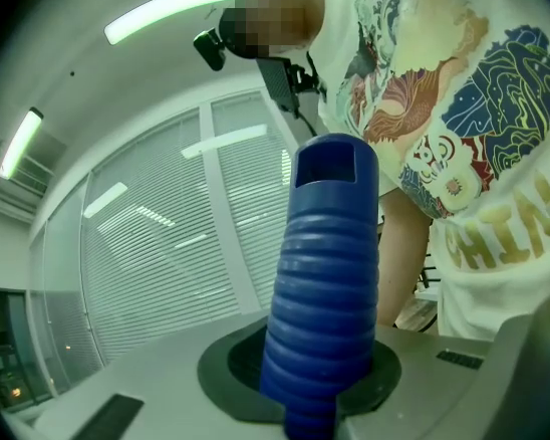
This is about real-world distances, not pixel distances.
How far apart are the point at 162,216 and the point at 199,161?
1.302 feet

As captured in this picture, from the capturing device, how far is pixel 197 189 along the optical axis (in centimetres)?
82.4

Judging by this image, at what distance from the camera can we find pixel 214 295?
2.117 ft

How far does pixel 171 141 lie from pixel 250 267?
108.7 centimetres

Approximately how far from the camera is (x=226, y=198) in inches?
31.23

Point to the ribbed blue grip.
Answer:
(325, 277)

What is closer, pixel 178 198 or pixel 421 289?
pixel 178 198

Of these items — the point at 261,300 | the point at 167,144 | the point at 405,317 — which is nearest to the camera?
the point at 261,300

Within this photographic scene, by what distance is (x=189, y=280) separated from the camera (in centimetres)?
67.2

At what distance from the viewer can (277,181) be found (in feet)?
2.679

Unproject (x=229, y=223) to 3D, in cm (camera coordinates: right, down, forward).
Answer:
(-22.8, 1.6, 74.8)

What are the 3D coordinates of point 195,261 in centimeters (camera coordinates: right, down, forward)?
(-40.0, 20.0, 69.9)

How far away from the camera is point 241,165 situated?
858 millimetres

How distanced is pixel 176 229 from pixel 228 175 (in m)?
0.411

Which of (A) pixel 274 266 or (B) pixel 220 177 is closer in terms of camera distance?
(A) pixel 274 266

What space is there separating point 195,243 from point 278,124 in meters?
0.897

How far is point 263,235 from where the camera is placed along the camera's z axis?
28.67 inches

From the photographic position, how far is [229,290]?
0.650 metres
